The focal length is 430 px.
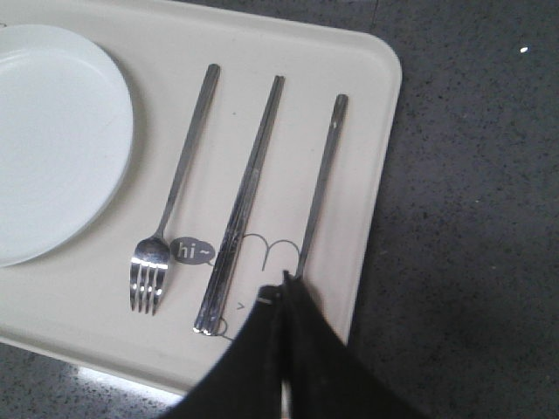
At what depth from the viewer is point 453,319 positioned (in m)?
0.269

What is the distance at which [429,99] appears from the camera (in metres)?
0.312

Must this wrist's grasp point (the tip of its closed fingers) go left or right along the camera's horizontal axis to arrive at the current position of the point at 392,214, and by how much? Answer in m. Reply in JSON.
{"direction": "right", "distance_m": 0.075}

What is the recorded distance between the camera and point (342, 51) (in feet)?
1.061

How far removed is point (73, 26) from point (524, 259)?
1.219 ft

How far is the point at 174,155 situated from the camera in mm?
313

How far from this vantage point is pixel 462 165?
0.296 meters

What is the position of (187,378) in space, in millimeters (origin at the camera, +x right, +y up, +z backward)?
(-56, -111, -269)

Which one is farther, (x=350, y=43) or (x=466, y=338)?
(x=350, y=43)

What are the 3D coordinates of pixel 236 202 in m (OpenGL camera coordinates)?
(-0.028, -0.002, -0.297)

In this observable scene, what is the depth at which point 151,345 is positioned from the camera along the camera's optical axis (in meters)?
0.277

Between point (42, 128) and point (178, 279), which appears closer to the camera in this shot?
point (178, 279)

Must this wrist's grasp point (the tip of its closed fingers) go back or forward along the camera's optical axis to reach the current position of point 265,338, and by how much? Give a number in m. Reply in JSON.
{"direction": "back", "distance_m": 0.031}

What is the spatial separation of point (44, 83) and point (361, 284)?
278 mm

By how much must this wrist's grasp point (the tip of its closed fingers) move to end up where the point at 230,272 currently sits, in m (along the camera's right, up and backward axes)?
(-0.034, -0.016, -0.167)

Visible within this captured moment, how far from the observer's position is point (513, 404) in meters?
0.253

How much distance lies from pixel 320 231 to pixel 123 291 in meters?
0.137

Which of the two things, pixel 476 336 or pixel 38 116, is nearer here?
pixel 476 336

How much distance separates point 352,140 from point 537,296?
0.501 feet

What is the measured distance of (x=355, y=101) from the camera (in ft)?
1.029

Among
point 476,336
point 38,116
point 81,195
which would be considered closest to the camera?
point 476,336

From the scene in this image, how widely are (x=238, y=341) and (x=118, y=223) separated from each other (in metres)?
0.240

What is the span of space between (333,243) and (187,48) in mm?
187

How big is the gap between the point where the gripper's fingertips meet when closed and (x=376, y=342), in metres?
0.172

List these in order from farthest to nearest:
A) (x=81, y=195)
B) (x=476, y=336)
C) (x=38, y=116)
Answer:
1. (x=38, y=116)
2. (x=81, y=195)
3. (x=476, y=336)

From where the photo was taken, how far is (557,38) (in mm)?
317

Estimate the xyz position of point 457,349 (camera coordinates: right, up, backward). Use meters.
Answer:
(0.110, -0.091, -0.264)
